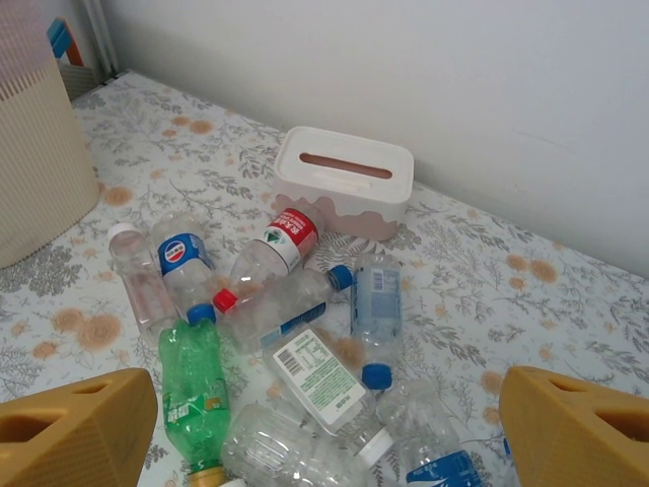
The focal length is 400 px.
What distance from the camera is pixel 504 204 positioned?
682mm

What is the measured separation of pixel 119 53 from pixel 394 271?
0.77 m

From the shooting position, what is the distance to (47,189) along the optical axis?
483 millimetres

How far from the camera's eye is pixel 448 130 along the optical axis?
637mm

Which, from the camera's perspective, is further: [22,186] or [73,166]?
[73,166]

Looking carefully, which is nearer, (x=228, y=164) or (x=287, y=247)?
(x=287, y=247)

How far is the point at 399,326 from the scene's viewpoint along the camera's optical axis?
0.45m

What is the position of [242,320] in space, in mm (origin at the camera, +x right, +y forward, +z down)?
(-92, 442, 86)

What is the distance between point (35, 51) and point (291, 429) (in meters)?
0.45

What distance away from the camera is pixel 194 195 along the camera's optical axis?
0.61m

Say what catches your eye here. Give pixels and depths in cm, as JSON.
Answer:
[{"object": "white tissue box", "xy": [343, 181], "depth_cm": 53.9}]

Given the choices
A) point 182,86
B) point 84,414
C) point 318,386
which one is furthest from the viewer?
point 182,86

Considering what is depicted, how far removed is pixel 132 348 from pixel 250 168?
0.33 m

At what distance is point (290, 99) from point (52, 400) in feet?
2.36

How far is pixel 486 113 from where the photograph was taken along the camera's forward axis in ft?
1.94

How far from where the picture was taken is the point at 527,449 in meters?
0.08

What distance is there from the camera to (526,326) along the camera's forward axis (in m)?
0.53

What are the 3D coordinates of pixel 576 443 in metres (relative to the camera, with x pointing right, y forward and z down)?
(0.043, 0.067, 0.034)
